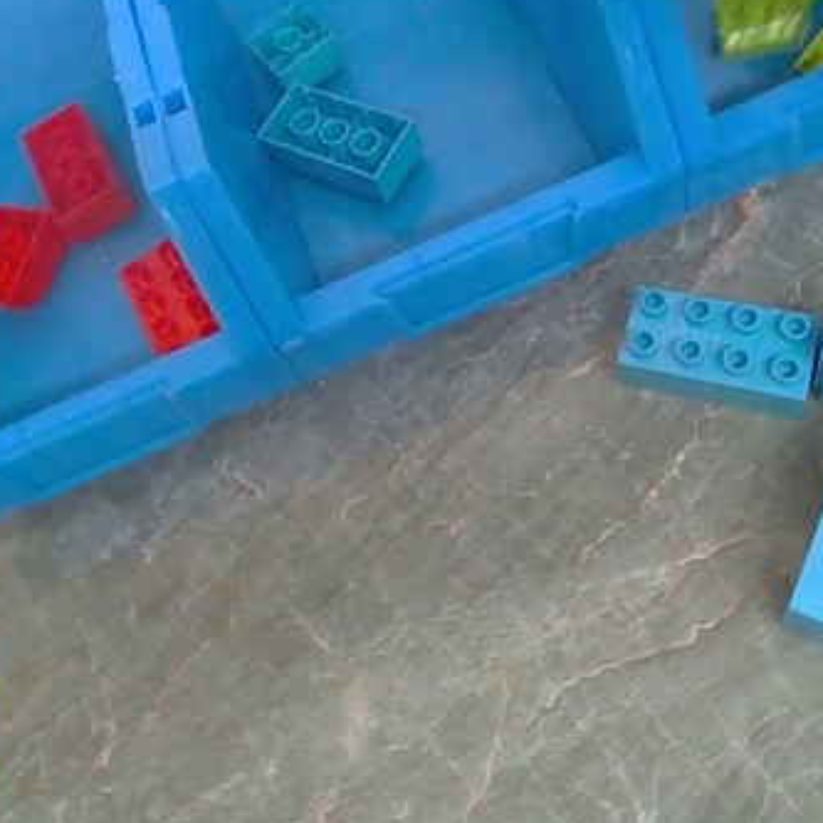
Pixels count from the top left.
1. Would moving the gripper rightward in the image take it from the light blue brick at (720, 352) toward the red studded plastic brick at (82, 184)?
no
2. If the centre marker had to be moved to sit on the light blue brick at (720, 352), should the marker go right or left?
right
